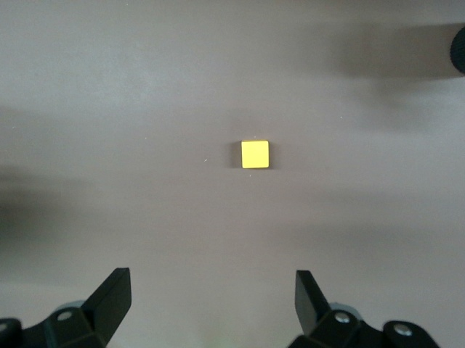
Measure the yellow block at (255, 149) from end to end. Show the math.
Physical size ≈ 5.3 cm
Endpoints: (255, 140), (255, 167)
Size in the image = 167 − 140 = 27 px
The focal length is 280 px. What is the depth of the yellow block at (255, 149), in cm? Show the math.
Depth = focal length × physical size ÷ size in the image = 280 × 5.3 ÷ 27 = 55.0 cm
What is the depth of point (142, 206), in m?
0.603
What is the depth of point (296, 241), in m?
0.603
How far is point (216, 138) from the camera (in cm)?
56.9
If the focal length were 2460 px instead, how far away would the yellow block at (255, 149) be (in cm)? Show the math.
Depth = focal length × physical size ÷ size in the image = 2460 × 5.3 ÷ 27 = 482.9 cm
